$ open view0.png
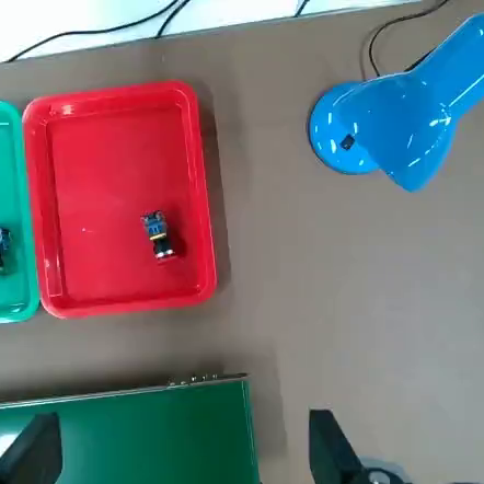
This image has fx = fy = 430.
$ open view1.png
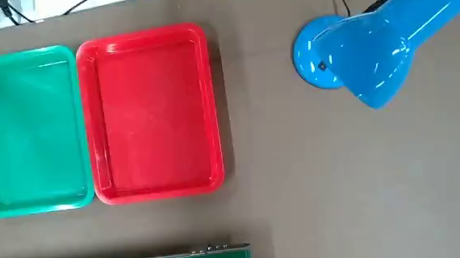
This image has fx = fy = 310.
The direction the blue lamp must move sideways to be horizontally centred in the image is left.
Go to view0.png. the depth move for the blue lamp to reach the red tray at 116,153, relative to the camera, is farther
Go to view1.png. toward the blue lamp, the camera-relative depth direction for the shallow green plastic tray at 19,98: closer
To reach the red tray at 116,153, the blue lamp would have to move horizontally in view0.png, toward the left.
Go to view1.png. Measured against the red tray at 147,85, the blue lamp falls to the right in the image.
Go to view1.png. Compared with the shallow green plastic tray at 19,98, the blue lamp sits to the right in the photo.
